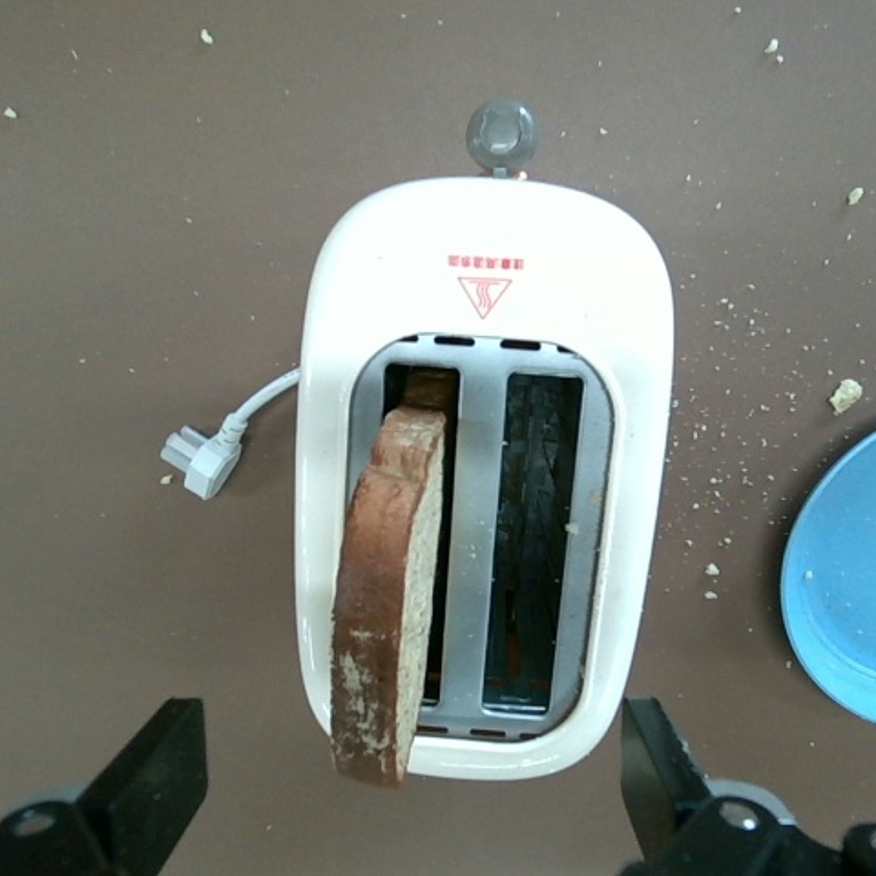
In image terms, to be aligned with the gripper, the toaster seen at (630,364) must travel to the left.
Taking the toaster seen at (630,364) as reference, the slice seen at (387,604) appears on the left side in the photo.
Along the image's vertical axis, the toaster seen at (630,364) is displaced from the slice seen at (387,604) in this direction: up.
